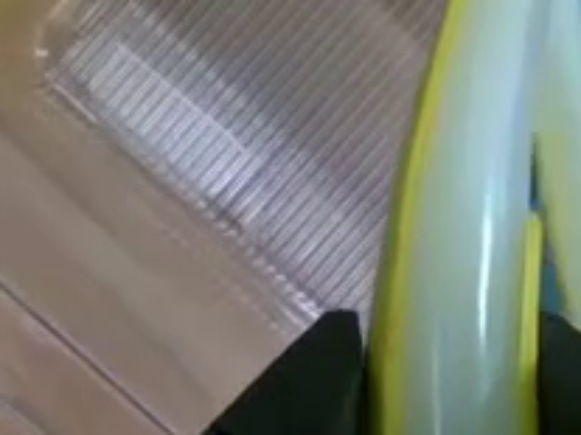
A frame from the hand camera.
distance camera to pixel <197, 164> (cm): 23.1
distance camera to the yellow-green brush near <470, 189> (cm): 8.7
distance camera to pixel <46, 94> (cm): 23.2
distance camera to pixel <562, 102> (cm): 10.9
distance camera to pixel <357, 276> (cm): 23.1
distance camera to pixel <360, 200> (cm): 22.9
